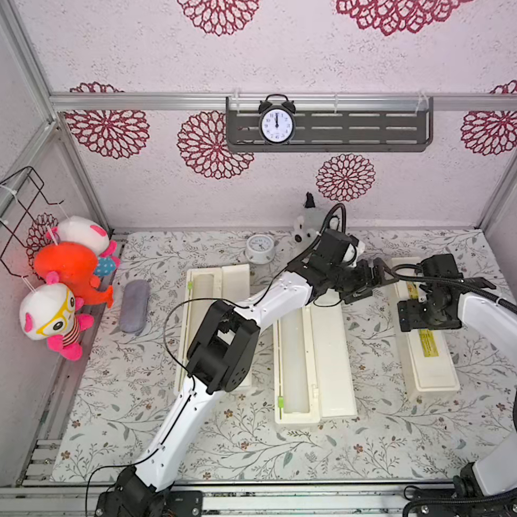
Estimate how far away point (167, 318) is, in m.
1.043
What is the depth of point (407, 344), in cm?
88.7
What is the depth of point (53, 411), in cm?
90.0
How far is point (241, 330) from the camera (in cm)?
62.0
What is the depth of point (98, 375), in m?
0.938
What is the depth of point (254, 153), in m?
1.084
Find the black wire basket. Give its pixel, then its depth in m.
(5, 224), 0.765 m
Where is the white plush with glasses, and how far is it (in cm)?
(47, 312), 81.3 cm
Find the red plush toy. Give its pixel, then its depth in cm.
(72, 263), 88.8 cm
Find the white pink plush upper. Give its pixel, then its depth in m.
(74, 228), 0.959 m
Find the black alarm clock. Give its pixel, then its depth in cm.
(277, 120), 91.5 cm
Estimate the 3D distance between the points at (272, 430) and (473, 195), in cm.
89.1
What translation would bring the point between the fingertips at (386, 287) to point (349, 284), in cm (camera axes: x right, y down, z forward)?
-10.0, -1.2, -7.1
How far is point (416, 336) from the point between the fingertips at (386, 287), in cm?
13.4
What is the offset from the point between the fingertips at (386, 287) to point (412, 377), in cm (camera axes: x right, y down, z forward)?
2.8, 18.6, -10.2
